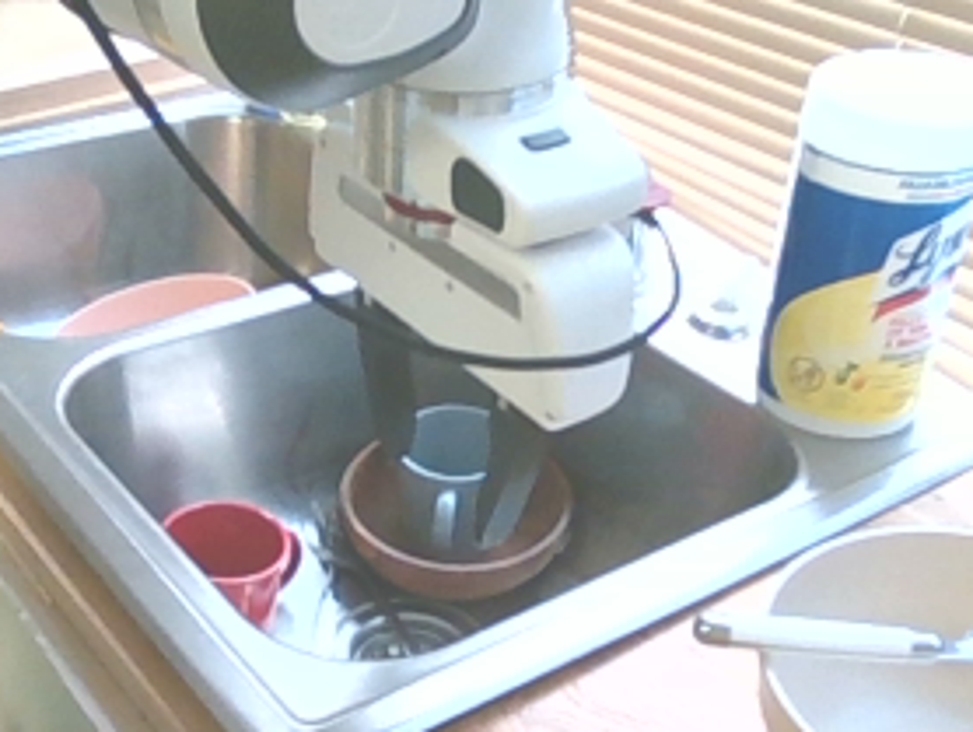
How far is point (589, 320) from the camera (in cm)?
53.2
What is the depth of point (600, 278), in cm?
52.8
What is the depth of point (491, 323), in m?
0.57
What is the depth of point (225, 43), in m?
0.45
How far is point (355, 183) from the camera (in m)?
0.64
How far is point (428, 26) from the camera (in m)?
0.47
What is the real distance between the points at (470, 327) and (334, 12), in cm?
17.3
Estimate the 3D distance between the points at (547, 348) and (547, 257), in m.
0.04
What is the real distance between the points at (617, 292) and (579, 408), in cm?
4.8
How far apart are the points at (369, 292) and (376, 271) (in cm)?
2.8
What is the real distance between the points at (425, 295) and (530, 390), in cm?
7.7
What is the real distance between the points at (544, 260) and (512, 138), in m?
0.05
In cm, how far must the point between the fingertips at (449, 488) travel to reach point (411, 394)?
5.2
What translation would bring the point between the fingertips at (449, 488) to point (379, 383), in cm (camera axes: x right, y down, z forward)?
-3.5, -5.3, 0.2
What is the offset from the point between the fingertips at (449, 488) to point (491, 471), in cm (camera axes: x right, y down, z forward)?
1.4, -0.7, -6.4
